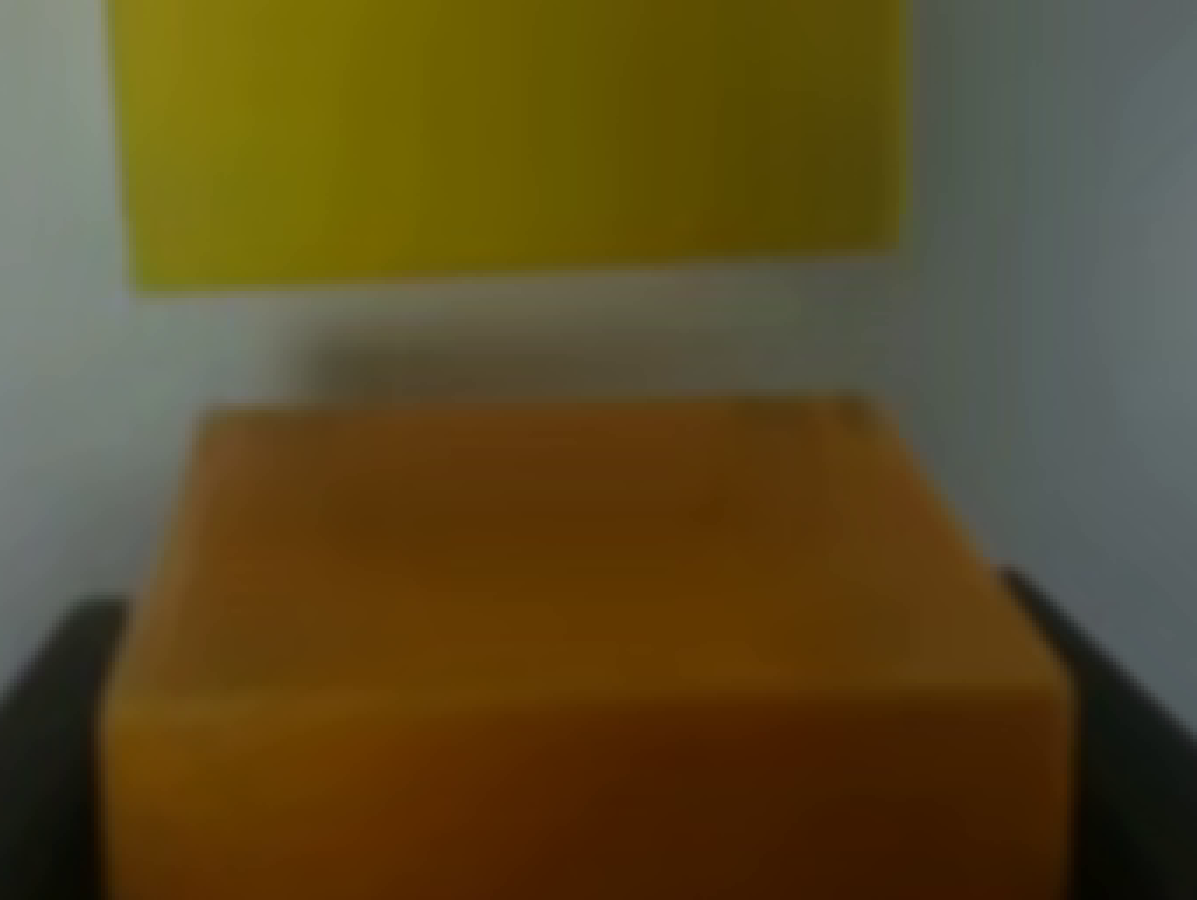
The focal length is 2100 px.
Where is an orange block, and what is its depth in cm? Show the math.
Pixel: (509, 702)
Edges: (110, 698), (1069, 698)
Apparent size = 1069 - 110 = 959 px
Physical size ≈ 4.2 cm
Distance from the camera = focal length · physical size / apparent size = 2100 · 4.2 / 959 = 9.2 cm
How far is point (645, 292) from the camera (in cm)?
14.6
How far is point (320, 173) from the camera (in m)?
0.103
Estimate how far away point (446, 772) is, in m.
0.093
